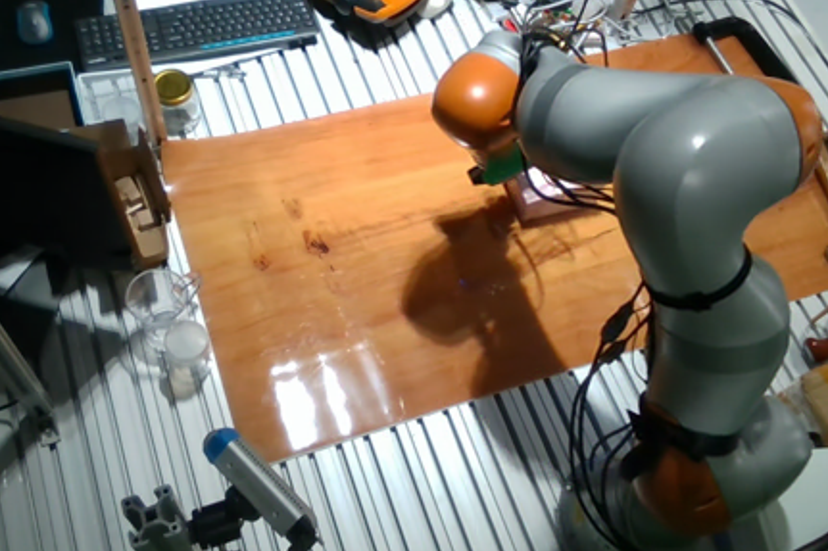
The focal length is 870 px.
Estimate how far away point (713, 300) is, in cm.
84.8
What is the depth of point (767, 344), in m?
0.884
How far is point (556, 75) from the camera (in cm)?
98.6
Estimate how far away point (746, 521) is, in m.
0.964
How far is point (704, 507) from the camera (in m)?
0.949
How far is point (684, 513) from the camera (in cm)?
95.6
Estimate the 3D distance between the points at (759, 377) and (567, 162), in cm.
30.2
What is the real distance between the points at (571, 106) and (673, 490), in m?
0.432
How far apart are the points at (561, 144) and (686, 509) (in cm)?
42.1
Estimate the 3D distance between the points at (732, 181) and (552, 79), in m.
0.276
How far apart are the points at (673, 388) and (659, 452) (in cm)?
7.5
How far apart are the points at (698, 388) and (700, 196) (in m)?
0.238
